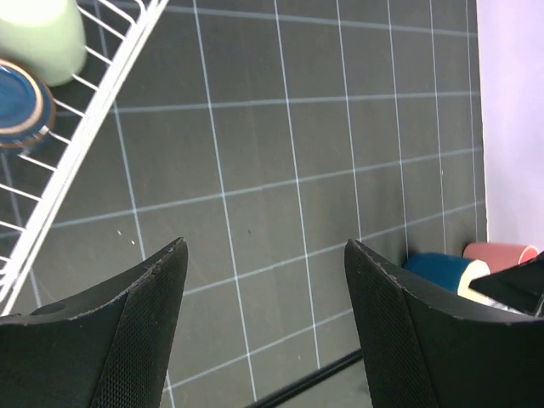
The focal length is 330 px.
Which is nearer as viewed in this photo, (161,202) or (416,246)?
(161,202)

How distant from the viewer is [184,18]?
1.236ft

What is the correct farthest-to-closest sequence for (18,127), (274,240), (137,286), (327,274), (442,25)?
(442,25) → (327,274) → (274,240) → (18,127) → (137,286)

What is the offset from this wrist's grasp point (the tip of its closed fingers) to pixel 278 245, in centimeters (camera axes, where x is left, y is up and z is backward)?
(-1.1, -3.5, -30.5)

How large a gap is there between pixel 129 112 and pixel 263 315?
30.1 centimetres

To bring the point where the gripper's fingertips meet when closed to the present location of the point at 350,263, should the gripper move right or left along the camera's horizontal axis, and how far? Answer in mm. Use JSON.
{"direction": "right", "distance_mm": 36}

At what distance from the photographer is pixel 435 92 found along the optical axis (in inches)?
23.18

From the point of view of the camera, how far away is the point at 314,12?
459mm

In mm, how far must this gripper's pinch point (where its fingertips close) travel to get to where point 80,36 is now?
249

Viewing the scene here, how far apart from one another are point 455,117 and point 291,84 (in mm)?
360

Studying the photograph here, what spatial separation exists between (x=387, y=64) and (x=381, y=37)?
41 mm

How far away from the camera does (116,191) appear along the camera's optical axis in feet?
1.163

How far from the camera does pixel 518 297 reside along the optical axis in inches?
14.00

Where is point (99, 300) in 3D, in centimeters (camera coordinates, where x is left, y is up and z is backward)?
(4.3, -2.4, -8.3)

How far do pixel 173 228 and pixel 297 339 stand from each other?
244 mm

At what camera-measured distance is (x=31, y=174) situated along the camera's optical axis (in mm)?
317

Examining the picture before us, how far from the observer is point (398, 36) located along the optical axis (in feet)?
1.762

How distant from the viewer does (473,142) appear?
654 mm

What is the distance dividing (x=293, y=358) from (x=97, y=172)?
0.359 meters

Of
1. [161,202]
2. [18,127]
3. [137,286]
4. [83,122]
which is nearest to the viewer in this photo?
[137,286]

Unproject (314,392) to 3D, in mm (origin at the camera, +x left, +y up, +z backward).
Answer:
(-62, -281, -499)

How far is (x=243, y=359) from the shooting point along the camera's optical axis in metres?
0.441

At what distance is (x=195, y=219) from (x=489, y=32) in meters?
0.681

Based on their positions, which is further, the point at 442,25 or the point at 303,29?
the point at 442,25

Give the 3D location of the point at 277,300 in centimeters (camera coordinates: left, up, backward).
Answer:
(-0.6, -13.0, -46.0)

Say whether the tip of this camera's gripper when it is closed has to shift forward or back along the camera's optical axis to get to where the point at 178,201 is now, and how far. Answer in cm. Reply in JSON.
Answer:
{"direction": "forward", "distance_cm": 23.7}

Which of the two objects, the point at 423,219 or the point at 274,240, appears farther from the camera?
the point at 423,219
